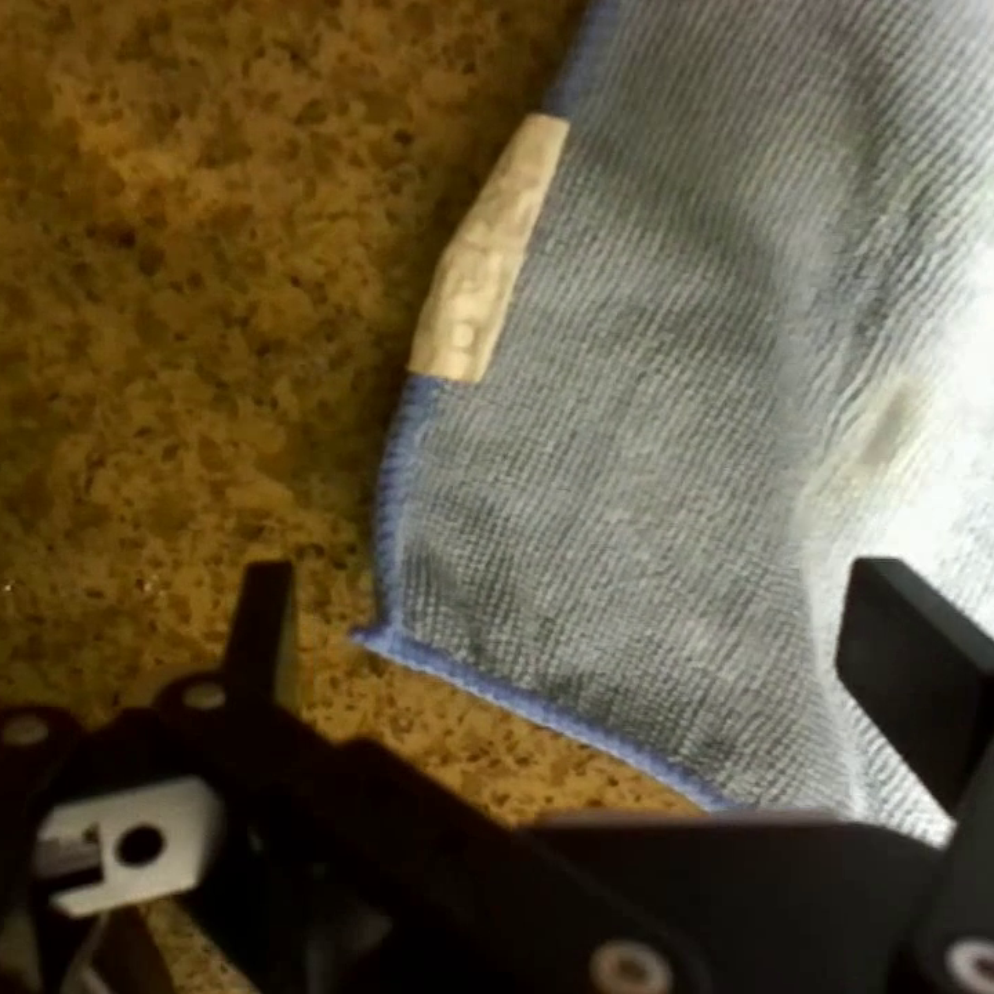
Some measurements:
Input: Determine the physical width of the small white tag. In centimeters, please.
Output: 1.2
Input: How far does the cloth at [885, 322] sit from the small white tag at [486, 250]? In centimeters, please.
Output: 7.4
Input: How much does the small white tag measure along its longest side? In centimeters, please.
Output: 4.6
